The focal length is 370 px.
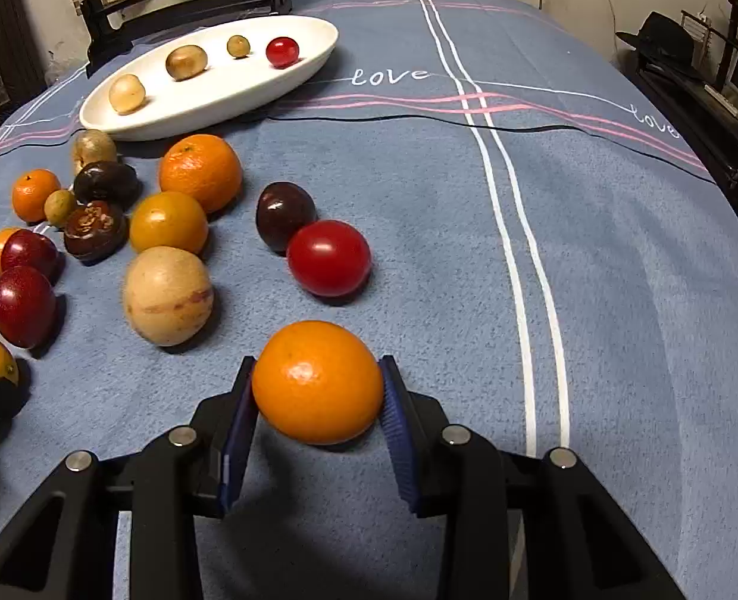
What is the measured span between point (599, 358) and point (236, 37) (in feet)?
1.34

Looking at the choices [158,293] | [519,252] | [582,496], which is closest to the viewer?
[582,496]

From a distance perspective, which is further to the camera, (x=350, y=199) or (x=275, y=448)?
(x=350, y=199)

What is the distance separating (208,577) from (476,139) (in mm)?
253

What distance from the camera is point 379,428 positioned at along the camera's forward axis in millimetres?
120

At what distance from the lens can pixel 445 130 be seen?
0.21 m

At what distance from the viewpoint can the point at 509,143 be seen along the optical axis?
0.662ft

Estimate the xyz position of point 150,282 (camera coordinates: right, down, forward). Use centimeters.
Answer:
(-7.8, -0.5, 11.5)

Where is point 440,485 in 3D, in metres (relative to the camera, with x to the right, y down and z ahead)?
(0.016, 0.040, 0.071)

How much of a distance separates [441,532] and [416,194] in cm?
15.3

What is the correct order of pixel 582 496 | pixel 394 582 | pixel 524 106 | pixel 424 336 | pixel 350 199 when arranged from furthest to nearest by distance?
pixel 524 106
pixel 350 199
pixel 424 336
pixel 394 582
pixel 582 496

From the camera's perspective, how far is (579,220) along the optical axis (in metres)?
0.17

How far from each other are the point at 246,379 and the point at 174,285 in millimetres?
44

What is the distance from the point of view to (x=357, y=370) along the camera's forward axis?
99mm

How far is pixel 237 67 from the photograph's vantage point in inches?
11.58

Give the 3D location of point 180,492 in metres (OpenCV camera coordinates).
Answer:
(-0.035, 0.039, 0.058)

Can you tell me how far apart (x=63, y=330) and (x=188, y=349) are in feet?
0.27

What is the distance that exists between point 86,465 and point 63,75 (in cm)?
180.1

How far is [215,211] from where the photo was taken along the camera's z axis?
18.0cm

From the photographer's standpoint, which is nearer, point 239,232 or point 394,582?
point 394,582

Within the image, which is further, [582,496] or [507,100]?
[507,100]

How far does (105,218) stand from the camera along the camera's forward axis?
0.530 feet

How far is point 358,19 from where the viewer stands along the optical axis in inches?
14.34
